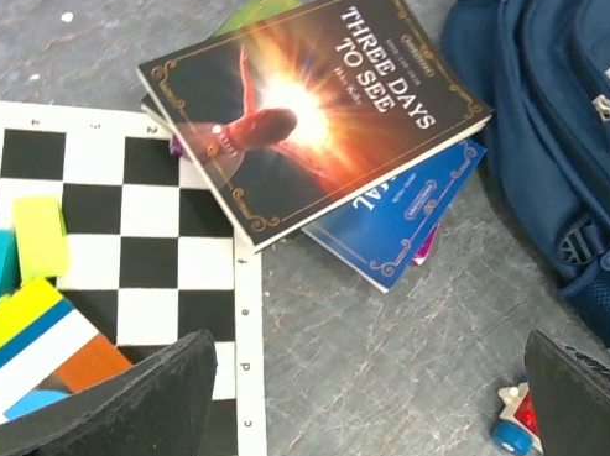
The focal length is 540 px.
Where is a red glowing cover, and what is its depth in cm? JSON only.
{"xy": [316, 98], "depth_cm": 37.4}
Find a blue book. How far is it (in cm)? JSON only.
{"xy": [374, 232], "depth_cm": 37.5}
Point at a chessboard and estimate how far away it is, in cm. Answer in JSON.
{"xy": [162, 279], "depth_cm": 35.9}
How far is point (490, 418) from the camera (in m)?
0.402
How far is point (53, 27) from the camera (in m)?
0.383
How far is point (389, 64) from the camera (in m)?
0.400
